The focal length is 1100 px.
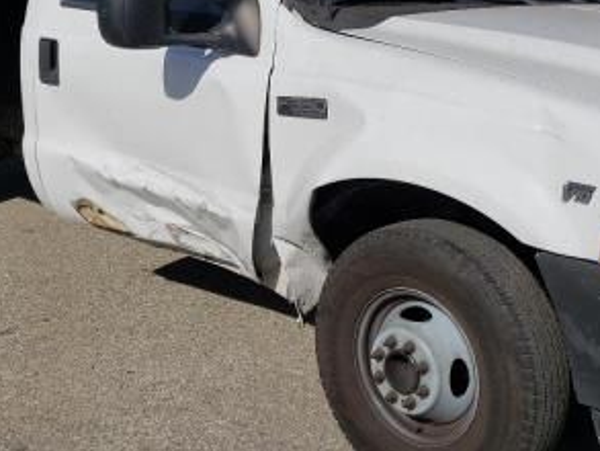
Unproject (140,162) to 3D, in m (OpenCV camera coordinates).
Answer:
(-0.60, -0.23, 4.15)

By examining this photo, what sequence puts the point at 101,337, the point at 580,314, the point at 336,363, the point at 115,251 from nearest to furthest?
the point at 580,314 < the point at 336,363 < the point at 101,337 < the point at 115,251

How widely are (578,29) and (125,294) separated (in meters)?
2.66

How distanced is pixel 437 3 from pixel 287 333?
1674 millimetres

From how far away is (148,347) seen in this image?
4640 mm

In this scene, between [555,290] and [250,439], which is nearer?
[555,290]

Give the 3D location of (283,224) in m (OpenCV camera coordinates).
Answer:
(-0.05, 0.00, 3.69)

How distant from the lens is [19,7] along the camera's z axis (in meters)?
4.74

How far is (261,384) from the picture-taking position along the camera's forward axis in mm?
4271

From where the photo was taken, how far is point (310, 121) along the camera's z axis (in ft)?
11.4

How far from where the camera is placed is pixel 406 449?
338 centimetres

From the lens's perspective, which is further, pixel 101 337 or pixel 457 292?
pixel 101 337

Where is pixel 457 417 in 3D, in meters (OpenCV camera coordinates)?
(0.47, 0.57, 3.28)

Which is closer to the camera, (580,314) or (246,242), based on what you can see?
(580,314)

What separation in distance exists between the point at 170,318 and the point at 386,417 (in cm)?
176

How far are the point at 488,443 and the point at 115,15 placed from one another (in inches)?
66.8

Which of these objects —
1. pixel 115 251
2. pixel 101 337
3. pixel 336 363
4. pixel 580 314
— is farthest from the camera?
pixel 115 251

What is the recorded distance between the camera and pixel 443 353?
3243 mm

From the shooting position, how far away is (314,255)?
3.74 metres

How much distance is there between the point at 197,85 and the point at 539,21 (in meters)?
1.18

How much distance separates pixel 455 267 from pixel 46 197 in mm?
2251

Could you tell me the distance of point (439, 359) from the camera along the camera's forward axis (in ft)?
10.7

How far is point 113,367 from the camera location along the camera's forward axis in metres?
4.42
